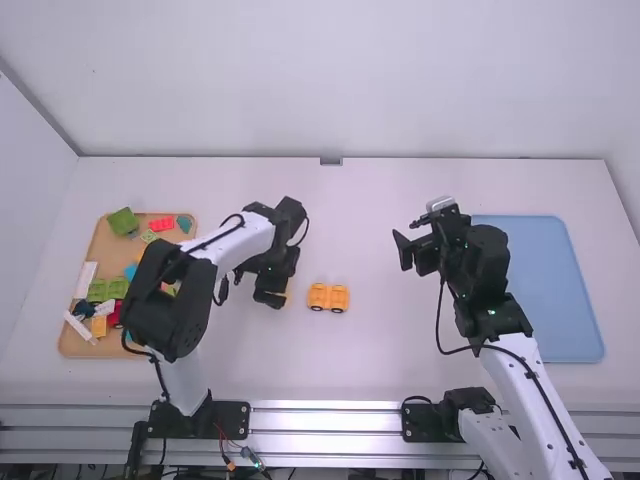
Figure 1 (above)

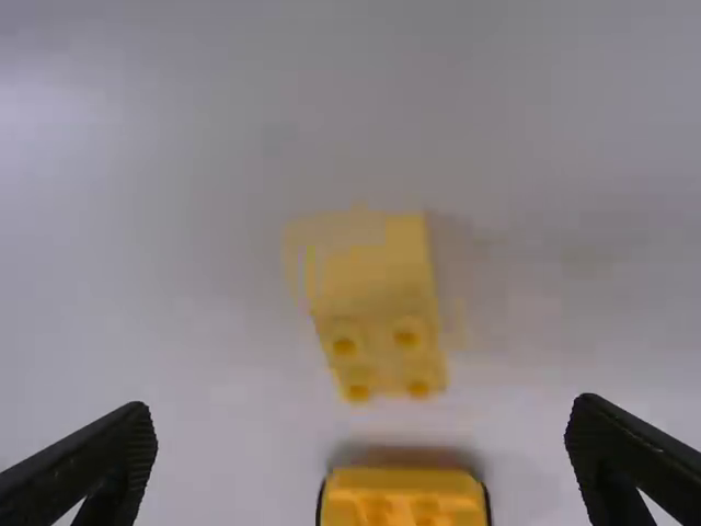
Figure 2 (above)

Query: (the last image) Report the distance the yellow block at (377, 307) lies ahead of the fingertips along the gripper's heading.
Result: 2.1 cm
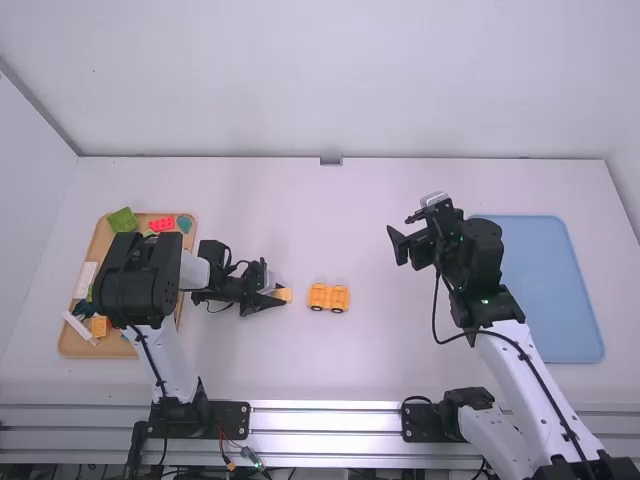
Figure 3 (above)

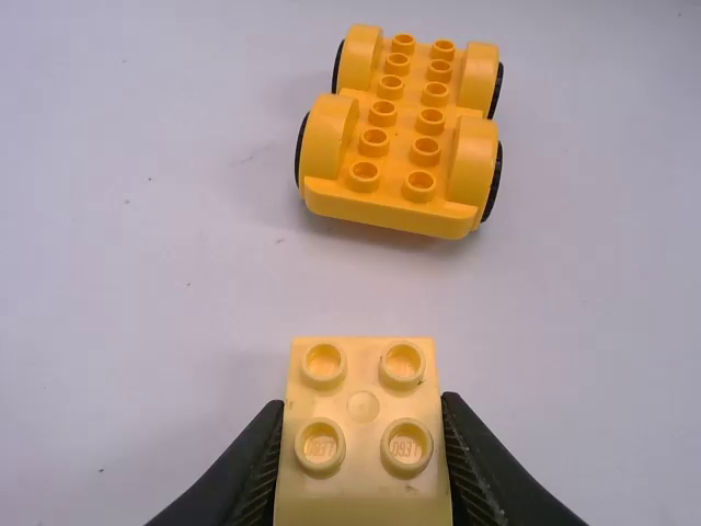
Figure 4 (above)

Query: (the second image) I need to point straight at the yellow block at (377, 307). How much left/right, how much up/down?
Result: 0.4 cm to the right, then 1.7 cm up
